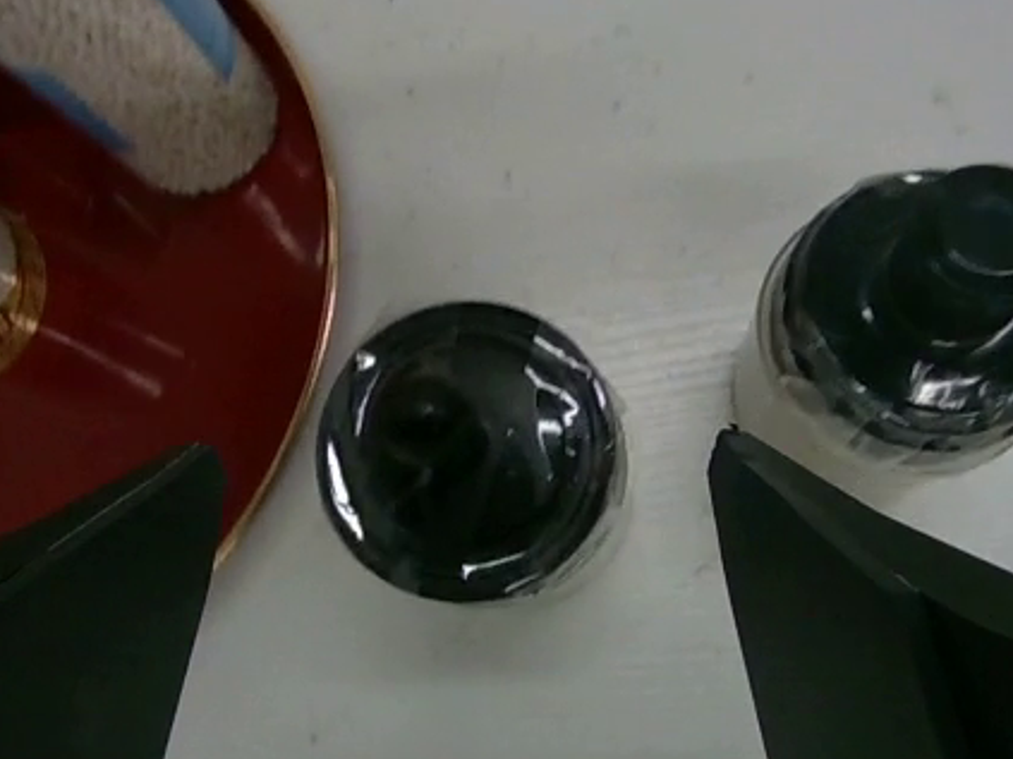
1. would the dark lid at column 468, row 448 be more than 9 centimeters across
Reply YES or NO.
NO
